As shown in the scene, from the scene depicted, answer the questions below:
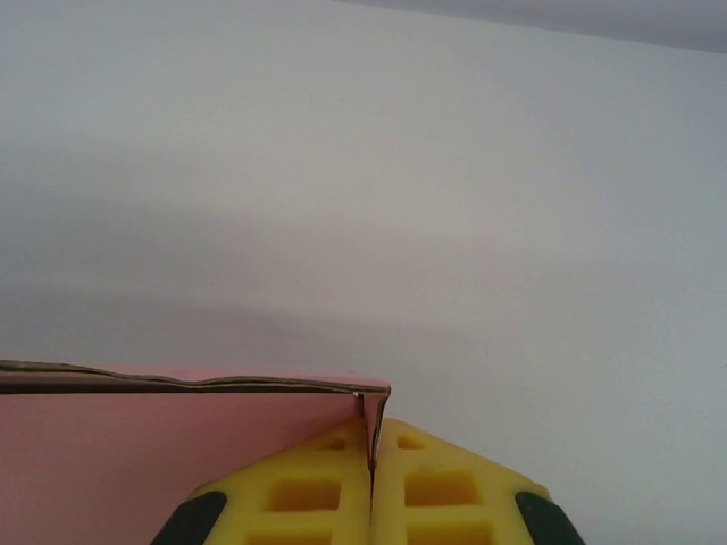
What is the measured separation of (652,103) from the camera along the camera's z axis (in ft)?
1.257

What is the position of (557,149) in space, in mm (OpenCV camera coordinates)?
(144, -92, 332)

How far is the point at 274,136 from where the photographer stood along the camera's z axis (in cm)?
31.1

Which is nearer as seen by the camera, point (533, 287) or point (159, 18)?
point (533, 287)

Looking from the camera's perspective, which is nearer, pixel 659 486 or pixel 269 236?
pixel 659 486

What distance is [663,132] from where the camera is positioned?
359 millimetres

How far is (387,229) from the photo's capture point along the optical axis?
26.9cm

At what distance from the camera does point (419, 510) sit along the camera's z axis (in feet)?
0.197

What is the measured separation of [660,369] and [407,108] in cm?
24.5

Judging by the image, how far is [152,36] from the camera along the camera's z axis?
37.5 cm

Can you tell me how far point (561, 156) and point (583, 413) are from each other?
19.8 centimetres

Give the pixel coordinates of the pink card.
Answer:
(170, 454)

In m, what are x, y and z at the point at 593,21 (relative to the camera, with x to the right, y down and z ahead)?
(0.252, -0.278, 0.486)

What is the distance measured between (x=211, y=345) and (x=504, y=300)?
15.6cm

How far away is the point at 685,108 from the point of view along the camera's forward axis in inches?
15.14

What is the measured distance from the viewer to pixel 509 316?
0.240 metres

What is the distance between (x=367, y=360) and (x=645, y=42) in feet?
1.714
